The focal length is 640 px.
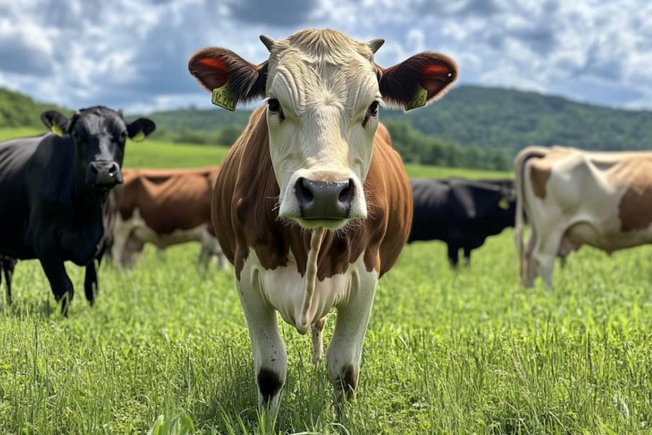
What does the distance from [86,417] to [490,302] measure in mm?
5440

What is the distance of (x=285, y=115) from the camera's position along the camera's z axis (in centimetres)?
302

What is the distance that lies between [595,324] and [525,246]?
170 inches

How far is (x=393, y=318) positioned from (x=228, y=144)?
237ft

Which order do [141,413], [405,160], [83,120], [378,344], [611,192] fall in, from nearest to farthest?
[141,413], [378,344], [83,120], [611,192], [405,160]

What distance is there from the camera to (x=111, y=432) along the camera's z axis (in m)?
3.23

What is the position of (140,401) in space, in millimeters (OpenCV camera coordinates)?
(-1110, 1104, 3803)

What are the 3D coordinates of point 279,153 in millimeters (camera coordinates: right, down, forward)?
(-227, -310, 3074)

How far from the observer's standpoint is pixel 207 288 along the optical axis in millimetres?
8242

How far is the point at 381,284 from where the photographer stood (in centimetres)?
826

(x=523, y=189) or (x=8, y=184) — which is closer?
(x=8, y=184)

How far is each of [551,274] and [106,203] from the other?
6.34 m

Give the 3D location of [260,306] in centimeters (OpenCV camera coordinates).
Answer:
(-37, 49, 353)

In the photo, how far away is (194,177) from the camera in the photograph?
13.4 meters

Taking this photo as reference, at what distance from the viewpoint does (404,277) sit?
9.77 meters

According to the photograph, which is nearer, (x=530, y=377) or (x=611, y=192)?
(x=530, y=377)

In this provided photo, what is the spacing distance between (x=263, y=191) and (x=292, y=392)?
1257 mm

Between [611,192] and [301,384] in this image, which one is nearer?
[301,384]

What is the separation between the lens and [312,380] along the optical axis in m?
3.72

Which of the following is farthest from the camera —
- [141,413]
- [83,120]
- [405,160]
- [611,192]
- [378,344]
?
[405,160]

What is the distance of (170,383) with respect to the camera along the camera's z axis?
3.59 m

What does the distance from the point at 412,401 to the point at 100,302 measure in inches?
161

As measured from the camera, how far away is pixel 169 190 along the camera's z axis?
13061 mm
